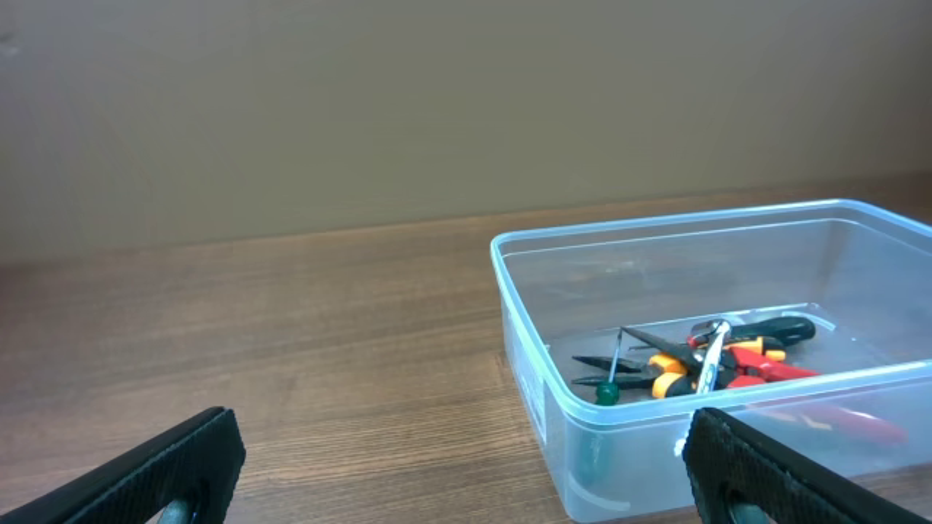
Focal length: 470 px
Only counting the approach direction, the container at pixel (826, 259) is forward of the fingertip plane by 287 mm.
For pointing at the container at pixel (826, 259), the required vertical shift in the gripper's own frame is down.
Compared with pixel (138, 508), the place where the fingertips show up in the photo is higher.
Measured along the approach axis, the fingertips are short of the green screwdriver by 175 mm.
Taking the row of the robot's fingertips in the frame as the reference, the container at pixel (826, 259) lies above it.
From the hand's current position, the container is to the right.
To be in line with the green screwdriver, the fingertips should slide 93 mm right.
